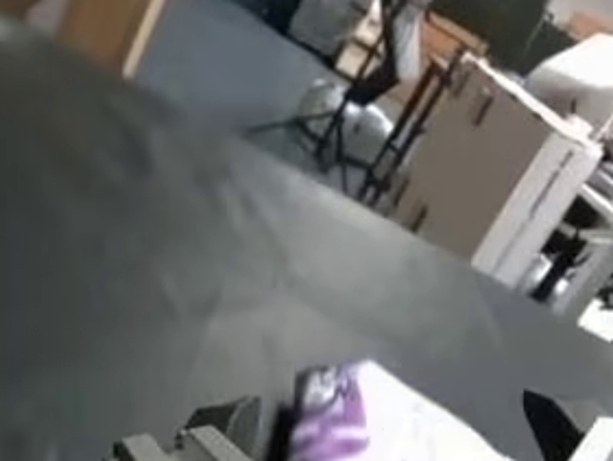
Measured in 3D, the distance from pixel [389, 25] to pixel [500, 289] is 322.0 cm.
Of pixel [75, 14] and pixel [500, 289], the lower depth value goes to pixel [500, 289].
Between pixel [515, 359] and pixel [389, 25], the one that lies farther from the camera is pixel [389, 25].
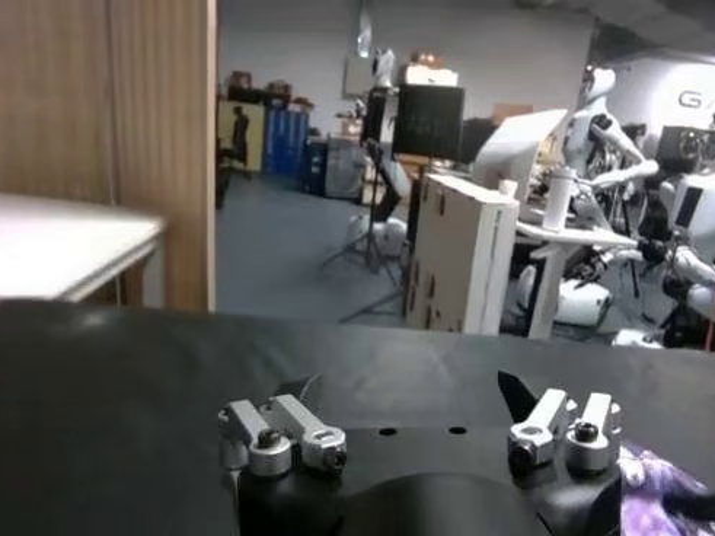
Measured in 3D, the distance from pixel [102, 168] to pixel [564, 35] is 598.9 cm.
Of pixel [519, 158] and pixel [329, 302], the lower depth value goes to pixel [519, 158].
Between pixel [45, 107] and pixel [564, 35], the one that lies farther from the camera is pixel [564, 35].
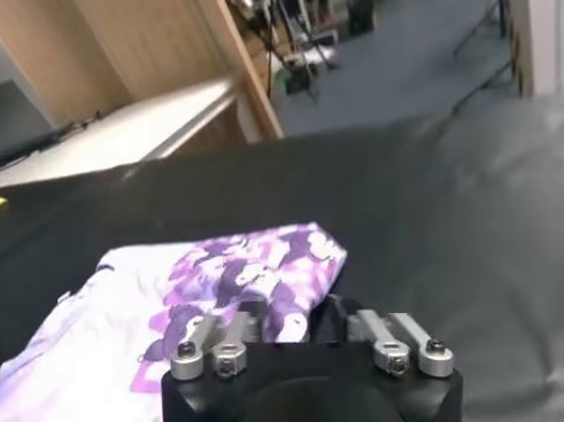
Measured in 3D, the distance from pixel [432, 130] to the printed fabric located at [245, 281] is 28.2 cm.
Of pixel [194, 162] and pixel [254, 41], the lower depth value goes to pixel [194, 162].
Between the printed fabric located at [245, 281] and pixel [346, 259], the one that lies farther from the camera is pixel [346, 259].
